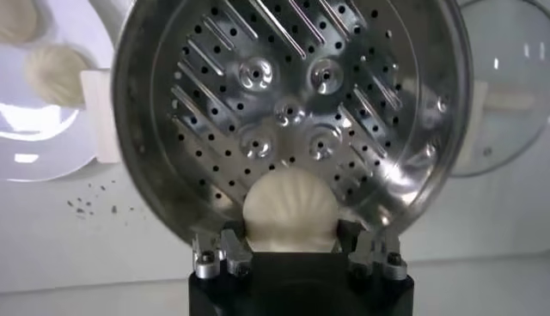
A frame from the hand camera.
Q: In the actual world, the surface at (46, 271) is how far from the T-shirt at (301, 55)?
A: no T-shirt in this image
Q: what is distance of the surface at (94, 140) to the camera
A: 244 mm
